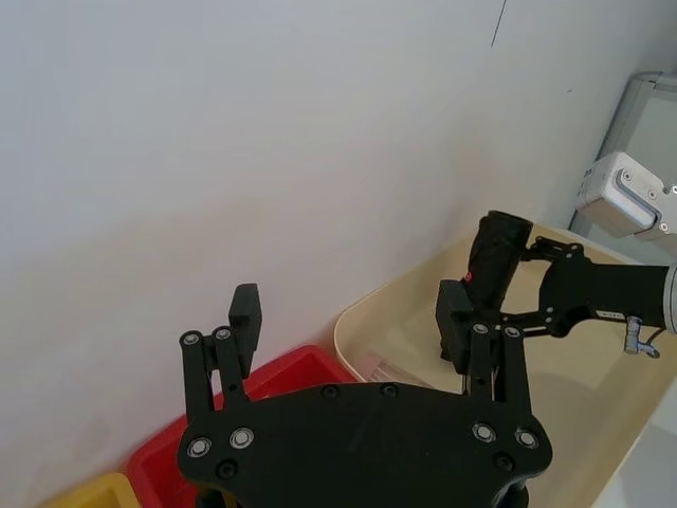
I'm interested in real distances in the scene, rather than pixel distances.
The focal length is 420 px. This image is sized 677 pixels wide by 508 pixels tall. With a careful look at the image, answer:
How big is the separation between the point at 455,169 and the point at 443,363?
21.9 centimetres

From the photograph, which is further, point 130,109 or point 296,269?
point 296,269

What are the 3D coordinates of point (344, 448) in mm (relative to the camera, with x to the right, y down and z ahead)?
(2, 47, 102)

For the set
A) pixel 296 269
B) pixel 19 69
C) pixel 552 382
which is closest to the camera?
pixel 19 69

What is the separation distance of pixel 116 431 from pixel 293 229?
0.194 metres

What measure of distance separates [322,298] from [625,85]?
27.31 inches

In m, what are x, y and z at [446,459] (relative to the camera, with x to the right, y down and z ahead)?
(0.026, 0.049, 0.099)

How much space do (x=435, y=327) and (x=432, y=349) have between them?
33 millimetres

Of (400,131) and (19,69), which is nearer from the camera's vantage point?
(19,69)

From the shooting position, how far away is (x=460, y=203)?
495 millimetres

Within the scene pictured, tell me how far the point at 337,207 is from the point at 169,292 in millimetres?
149

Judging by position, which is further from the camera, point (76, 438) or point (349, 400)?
point (76, 438)

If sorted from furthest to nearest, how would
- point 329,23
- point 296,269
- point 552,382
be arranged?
point 552,382 > point 296,269 > point 329,23

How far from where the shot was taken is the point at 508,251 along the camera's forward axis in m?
0.405

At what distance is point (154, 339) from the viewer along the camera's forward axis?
0.282 metres

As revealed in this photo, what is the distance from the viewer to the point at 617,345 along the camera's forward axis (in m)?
0.495

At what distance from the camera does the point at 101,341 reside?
25.5 cm

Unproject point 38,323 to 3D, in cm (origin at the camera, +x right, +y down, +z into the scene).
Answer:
(-16.3, 3.7, 22.5)

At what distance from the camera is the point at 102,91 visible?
0.644 ft

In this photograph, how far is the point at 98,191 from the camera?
0.216 meters

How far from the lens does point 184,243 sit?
0.264 metres

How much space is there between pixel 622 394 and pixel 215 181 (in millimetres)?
463

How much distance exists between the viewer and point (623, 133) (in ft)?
2.437
